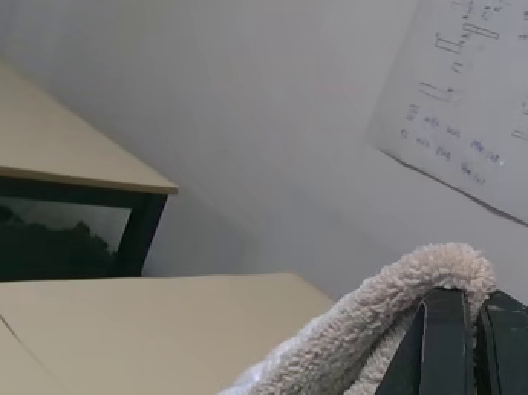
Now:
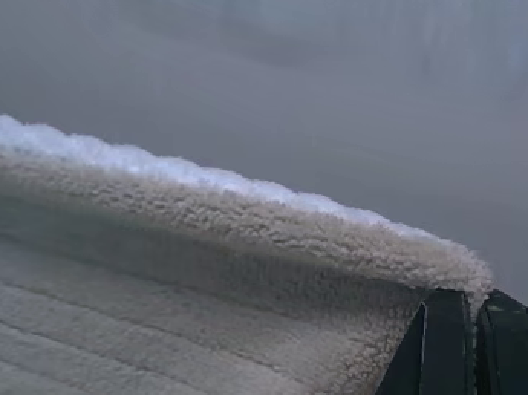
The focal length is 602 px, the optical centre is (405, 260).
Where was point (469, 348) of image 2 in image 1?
on the gripper
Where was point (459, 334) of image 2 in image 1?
on the gripper
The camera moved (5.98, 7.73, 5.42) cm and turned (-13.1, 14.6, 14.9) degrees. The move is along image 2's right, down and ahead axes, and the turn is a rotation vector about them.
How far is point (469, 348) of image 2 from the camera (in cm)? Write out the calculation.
Same point in image 1: it moves with the camera, so can't triangulate
Estimated depth: about 10.3 cm
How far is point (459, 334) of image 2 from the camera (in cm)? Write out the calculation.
Same point in image 1: it moves with the camera, so can't triangulate
Estimated depth: about 10.6 cm
